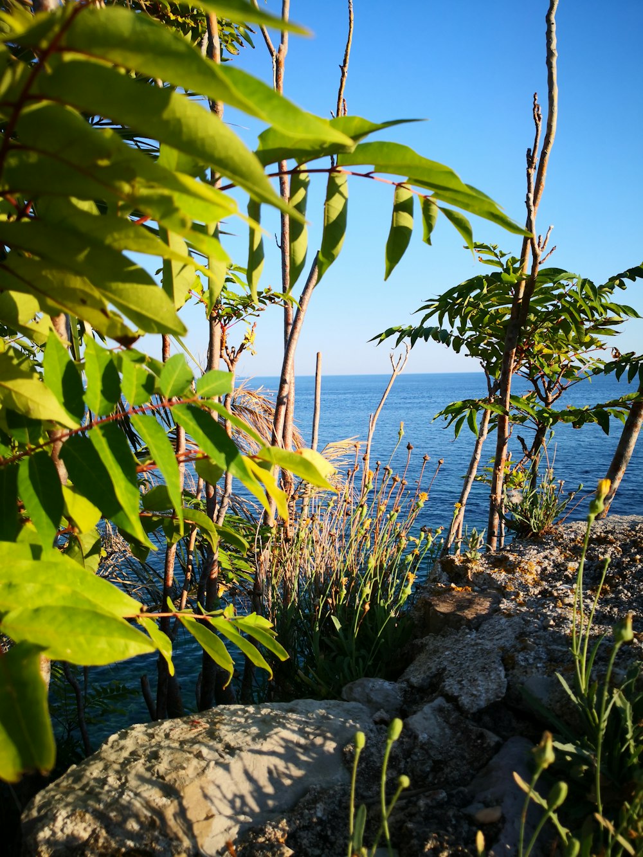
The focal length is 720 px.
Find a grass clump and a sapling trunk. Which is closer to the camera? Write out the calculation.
Grass clump: at (347, 582), depth ≈ 218.9 cm
Sapling trunk: at (164, 677), depth ≈ 180.7 cm
Compare the depths: 180.7 < 218.9
Closer: sapling trunk
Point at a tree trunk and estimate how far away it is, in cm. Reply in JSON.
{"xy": [468, 484], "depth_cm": 277.3}
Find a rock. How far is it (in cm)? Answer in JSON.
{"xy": [467, 664], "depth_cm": 154.7}
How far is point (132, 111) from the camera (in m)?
0.669
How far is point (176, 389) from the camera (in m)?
0.907
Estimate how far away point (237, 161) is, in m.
0.664
